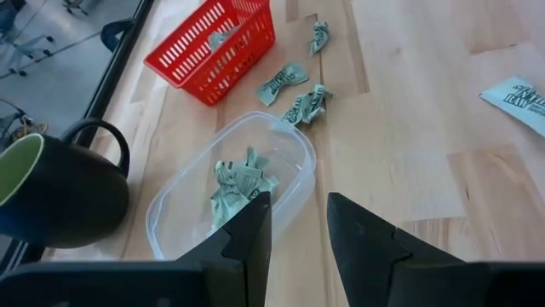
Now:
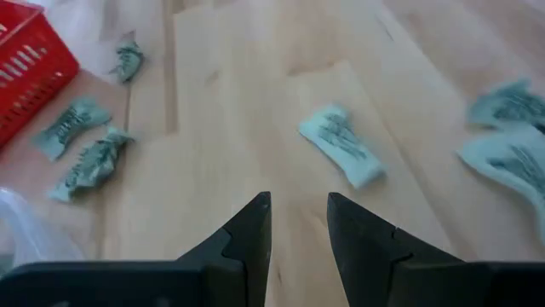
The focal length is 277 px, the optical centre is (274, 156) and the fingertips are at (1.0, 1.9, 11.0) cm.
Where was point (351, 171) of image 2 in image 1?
[540, 127]
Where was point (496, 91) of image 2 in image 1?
out of view
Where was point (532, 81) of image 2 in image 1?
out of view
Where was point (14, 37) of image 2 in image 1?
[252, 17]
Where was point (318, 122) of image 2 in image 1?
[503, 90]
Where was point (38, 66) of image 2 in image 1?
[257, 38]
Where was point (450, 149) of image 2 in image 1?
out of view
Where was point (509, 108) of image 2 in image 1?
out of view
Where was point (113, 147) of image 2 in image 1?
[321, 98]
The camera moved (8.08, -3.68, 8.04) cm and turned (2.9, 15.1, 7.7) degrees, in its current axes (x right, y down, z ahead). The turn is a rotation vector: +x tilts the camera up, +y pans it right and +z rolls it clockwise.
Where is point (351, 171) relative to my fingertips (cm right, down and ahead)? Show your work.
Same point in image 1: (540, 127)
Lens distortion: small
With the camera's turn undone = (540, 127) rotated by (-2.9, -15.1, -7.7) degrees = (421, 120)
Disparity in x = 421 − 351 = 70 px
Pixels from centre = 421 − 274 = 147 px
Depth = (focal length × move right − pixels from centre × move ahead) ÷ disparity = (277 × 8.08 − 147 × 8.04) ÷ 70 = (2238.16 − 1181.88) ÷ 70 = 1056.28 ÷ 70 = 15.1 cm
Right of the camera = (x − centre x) × depth ÷ focal length = (351 − 274) × 15.1 ÷ 277 = 4.2 cm
Down from the camera = (y − centre y) × depth ÷ focal length = (171 − 156) × 15.1 ÷ 277 = 0.8 cm
Offset = (right, down, depth) − fingertips = (4.2, 0.8, 15.1) − (1.0, 1.9, 11.0) = (3.2, -1.1, 4.1) cm
Between the fingers? no
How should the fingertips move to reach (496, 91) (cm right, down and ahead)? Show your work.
Same point in image 1: out of view, so can't triangulate
Depth ≈ 14.5 cm
Right of the camera ≈ 11.8 cm
Down from the camera ≈ -3.4 cm
Offset = (right, down, depth) − fingertips = (11.8, -3.4, 14.5) − (1.0, 1.9, 11.0) = (10.8, -5.3, 3.5) cm
Between the fingers? no
